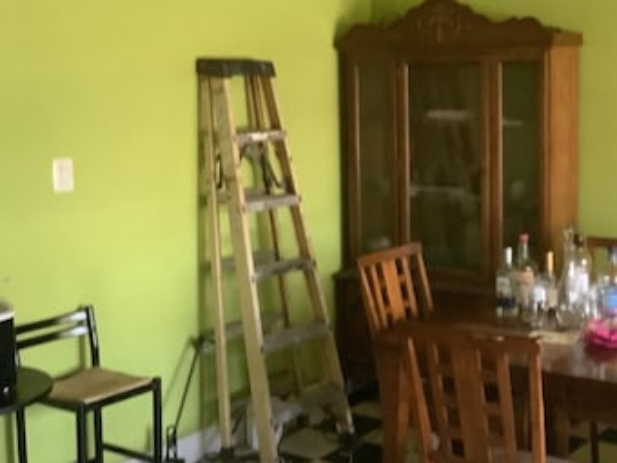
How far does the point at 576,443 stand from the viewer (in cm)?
413

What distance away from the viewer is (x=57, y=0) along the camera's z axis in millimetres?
3492

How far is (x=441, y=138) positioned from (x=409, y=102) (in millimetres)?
219

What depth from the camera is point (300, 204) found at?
4.19 m

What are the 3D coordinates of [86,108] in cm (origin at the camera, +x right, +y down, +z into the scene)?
(-78, -44, 362)

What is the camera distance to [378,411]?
459 cm

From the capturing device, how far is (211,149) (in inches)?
157

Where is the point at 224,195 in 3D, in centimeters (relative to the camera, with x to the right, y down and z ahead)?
(-33, -14, 403)

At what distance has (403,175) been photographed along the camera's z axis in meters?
4.45

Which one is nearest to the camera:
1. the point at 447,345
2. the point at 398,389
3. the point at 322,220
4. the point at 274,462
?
the point at 447,345

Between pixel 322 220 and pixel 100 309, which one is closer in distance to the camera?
pixel 100 309

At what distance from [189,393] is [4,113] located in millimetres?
1388

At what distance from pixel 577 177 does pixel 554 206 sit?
25 centimetres

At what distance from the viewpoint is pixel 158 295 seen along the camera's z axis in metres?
3.97

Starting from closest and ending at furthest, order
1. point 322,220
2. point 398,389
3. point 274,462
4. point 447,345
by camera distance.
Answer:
point 447,345
point 398,389
point 274,462
point 322,220

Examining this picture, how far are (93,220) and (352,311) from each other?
143 cm

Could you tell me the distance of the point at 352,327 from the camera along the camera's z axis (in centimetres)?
466

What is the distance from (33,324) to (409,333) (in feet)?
4.68

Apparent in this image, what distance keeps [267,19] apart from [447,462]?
224cm

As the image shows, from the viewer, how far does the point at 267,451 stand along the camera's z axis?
391 cm

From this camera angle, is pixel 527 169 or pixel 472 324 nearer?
pixel 472 324

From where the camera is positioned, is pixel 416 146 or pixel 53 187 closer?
pixel 53 187

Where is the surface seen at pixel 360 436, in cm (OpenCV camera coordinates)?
(22, 86, 430)
